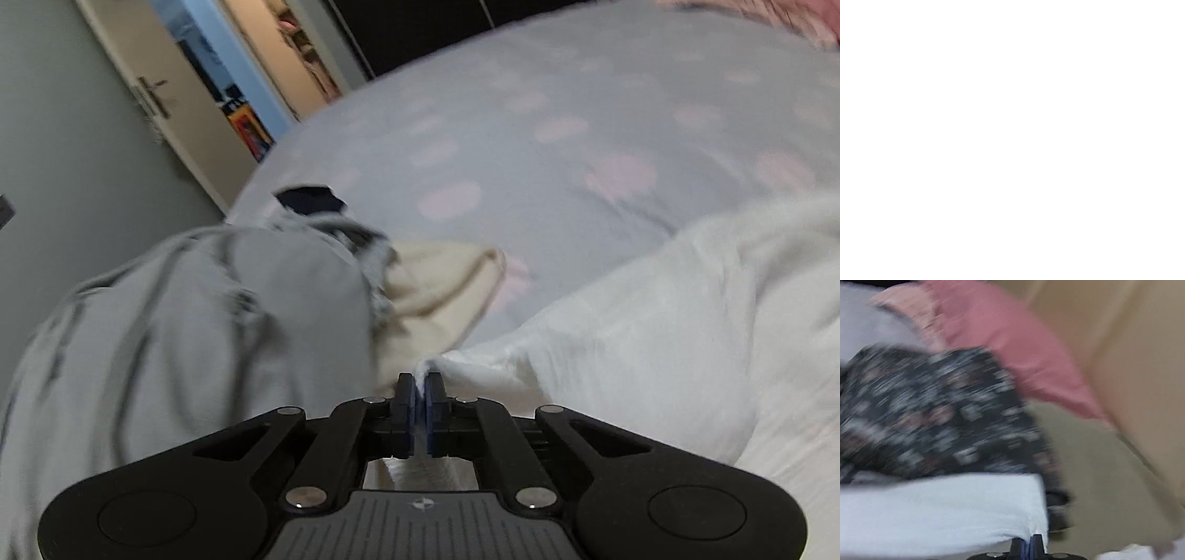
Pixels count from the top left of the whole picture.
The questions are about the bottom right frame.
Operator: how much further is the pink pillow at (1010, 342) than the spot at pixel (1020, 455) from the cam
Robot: 0.32 meters.
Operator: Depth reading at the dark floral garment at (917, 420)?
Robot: 0.26 meters.
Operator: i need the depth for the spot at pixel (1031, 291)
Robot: 1.19 meters.
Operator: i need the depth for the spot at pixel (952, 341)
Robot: 0.61 meters.
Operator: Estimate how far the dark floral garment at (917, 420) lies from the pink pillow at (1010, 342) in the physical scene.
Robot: 0.40 meters.
